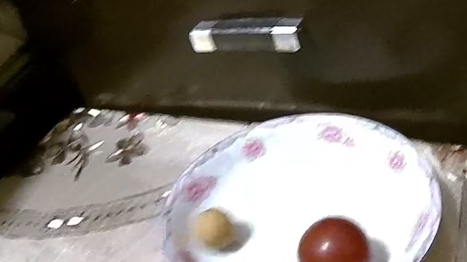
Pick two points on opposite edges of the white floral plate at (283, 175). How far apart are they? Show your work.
Real size: about 17.4 cm
Edges: (164, 221), (440, 215)
Size in pixels = sqrt((440 - 164)^2 + (221 - 215)^2) = 276 px
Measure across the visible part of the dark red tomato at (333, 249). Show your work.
Real size: about 3.9 cm
Edges: (300, 261), (366, 238)
Size in pixels = sqrt((366 - 300)^2 + (261 - 238)^2) = 70 px
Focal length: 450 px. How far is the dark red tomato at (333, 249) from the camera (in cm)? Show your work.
Distance = focal length * real size / size in pixels = 450 * 3.9 / 70 = 25.1 cm
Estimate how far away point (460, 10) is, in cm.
26.6
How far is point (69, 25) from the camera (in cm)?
39.8
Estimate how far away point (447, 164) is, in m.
0.31
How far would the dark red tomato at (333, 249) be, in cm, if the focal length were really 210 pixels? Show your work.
Distance = focal length * real size / size in pixels = 210 * 3.9 / 70 = 11.7 cm
